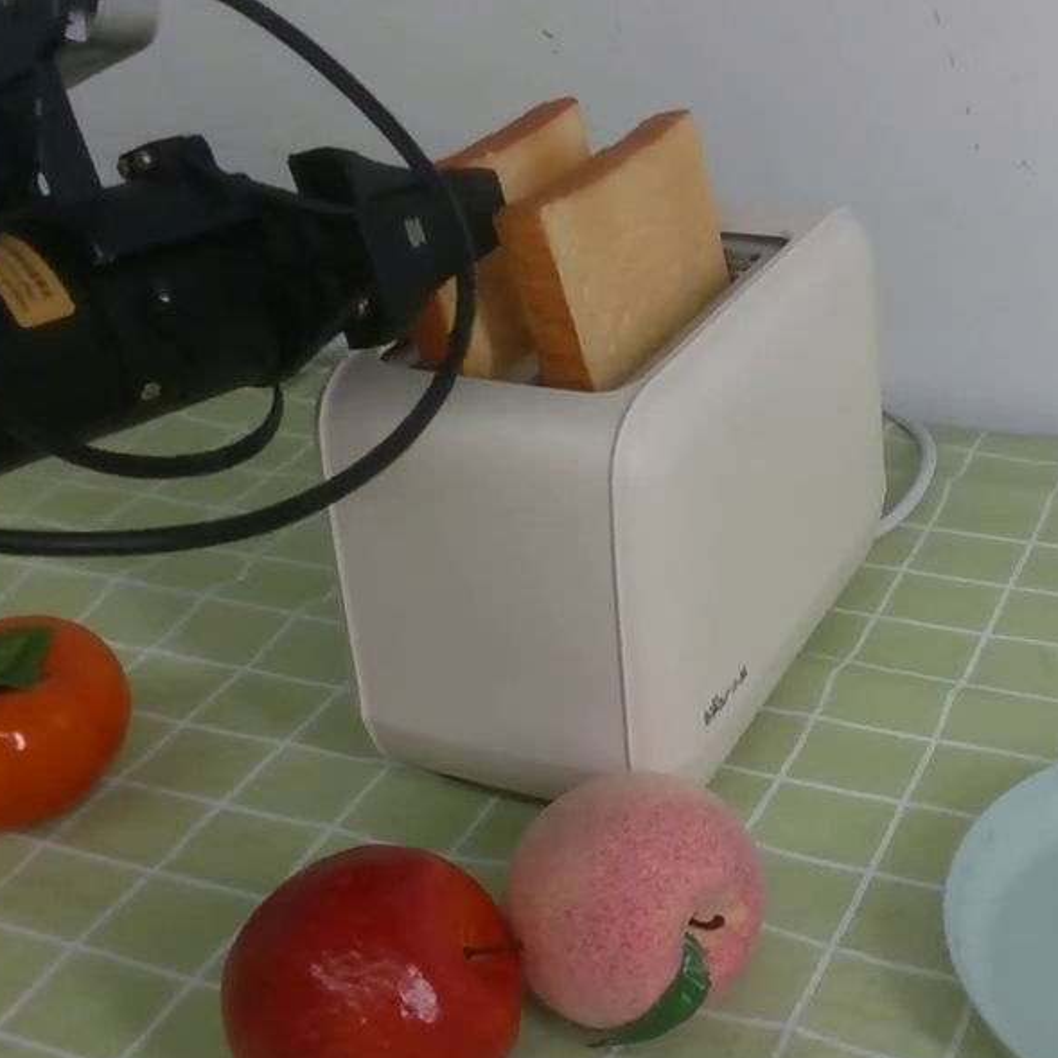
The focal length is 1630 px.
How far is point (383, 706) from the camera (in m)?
0.574
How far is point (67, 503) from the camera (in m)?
0.827
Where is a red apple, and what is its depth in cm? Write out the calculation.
Pixel: (370, 970)
Endpoints: (223, 1025), (520, 959)
Span in pixels = √((520 − 223)² + (1025 − 959)²) = 304 px
Actual span ≈ 8.2 cm
Depth = focal length × actual span ÷ span in pixels = 1630 × 8.2 ÷ 304 = 44.0 cm
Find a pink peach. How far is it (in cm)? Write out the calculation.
Pixel: (633, 872)
Endpoints: (513, 930), (760, 858)
Span in pixels = √((760 − 513)² + (930 − 858)²) = 257 px
Actual span ≈ 7.6 cm
Depth = focal length × actual span ÷ span in pixels = 1630 × 7.6 ÷ 257 = 48.2 cm
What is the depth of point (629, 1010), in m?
0.469
